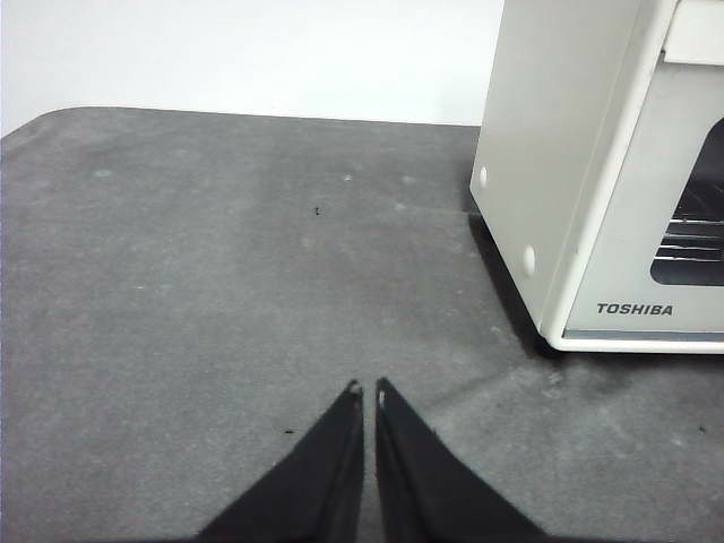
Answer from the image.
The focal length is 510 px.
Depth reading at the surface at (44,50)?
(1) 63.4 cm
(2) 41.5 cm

(1)

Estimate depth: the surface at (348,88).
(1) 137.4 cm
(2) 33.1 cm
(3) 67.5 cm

(3)

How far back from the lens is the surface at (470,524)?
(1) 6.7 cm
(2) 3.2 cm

(1)

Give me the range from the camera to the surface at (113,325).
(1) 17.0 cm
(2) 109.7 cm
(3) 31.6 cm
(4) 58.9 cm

(3)

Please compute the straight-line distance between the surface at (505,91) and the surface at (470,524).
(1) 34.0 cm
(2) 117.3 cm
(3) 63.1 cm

(1)

